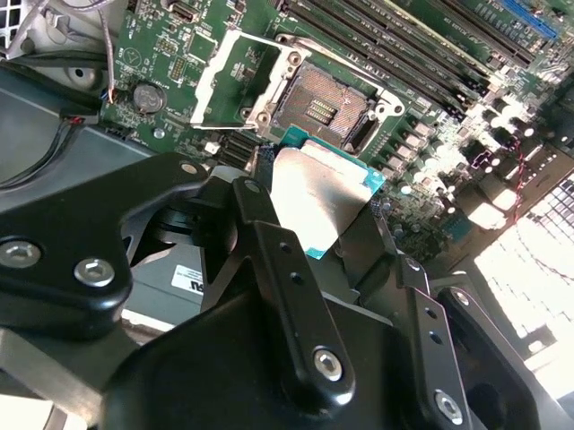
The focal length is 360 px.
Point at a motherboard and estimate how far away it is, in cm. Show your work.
Pixel: (429, 90)
Edge pixels: (113, 130), (541, 130)
Span in pixels = 541 − 113 = 428 px
Physical span ≈ 31.7 cm
Depth = focal length × physical span / span in pixels = 360 × 31.7 / 428 = 26.7 cm
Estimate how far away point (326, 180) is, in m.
0.145
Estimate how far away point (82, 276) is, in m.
0.060
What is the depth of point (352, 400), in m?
0.066
